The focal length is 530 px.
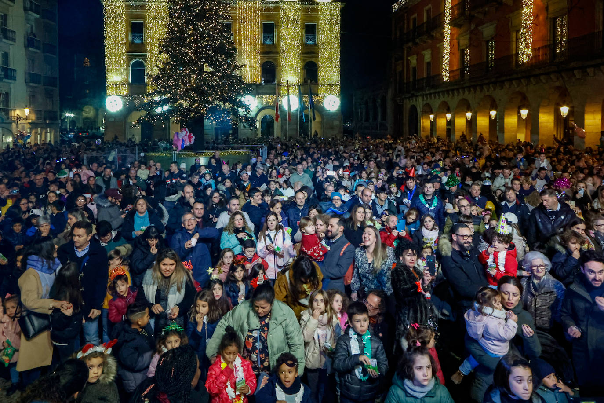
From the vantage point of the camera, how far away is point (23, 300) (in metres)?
5.54

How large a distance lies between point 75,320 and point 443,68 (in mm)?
33363

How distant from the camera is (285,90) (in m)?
46.0

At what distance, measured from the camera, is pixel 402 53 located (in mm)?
42812

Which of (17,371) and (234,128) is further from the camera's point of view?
(234,128)

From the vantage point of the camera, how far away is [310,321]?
5234mm

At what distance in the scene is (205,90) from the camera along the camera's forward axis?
29.3 metres

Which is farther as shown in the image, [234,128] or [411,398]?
[234,128]

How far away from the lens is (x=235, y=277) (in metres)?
6.14

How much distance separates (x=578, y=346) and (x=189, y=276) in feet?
13.5

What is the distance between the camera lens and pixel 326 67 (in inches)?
1839

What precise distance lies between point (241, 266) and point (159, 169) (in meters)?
11.5

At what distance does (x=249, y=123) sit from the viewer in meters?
31.5

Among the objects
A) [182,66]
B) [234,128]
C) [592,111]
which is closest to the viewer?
[592,111]

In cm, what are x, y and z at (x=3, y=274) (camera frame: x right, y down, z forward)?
(-397, 97, 702)

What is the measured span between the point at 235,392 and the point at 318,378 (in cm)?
107

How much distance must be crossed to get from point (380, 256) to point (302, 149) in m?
20.0

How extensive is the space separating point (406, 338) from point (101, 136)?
53054 mm

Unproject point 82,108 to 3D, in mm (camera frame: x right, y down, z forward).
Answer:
(-27623, -11664, 66562)

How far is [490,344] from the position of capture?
4.83 m

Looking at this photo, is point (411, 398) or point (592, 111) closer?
point (411, 398)

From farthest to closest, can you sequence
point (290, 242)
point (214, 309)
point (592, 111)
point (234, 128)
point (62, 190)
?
point (234, 128) > point (592, 111) > point (62, 190) > point (290, 242) > point (214, 309)

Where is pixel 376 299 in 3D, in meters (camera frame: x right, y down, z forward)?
(0.78, 1.02, 5.48)
